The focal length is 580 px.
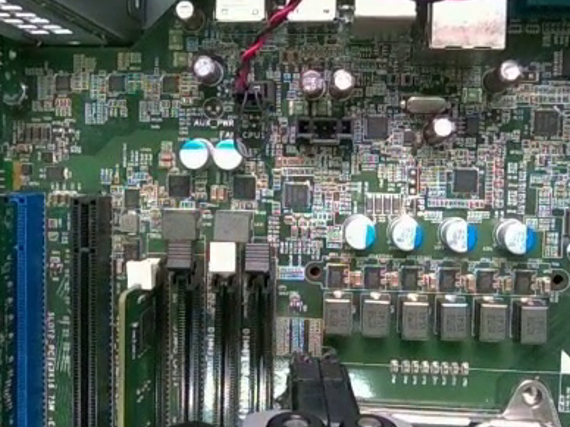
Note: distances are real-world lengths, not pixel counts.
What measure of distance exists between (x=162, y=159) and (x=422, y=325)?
0.276 feet

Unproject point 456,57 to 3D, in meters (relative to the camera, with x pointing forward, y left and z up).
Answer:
(0.143, -0.042, 0.039)

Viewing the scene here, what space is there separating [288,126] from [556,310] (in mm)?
88

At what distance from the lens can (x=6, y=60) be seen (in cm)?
14.9

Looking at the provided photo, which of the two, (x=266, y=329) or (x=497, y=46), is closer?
(x=497, y=46)

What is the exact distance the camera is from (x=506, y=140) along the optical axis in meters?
0.16

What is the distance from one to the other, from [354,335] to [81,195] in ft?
0.28

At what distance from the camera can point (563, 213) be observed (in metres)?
0.16

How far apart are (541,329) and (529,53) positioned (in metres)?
0.07

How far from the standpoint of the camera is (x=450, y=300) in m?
0.16

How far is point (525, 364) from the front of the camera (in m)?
0.16

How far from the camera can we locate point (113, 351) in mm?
171

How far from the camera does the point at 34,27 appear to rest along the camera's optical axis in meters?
0.14

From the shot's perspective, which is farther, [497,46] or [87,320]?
[87,320]

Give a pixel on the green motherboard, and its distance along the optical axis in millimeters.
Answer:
(457, 184), 158 millimeters

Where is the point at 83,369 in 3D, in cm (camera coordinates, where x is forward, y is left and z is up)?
(16.3, 5.6, -4.3)

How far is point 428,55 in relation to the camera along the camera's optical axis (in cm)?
14.0
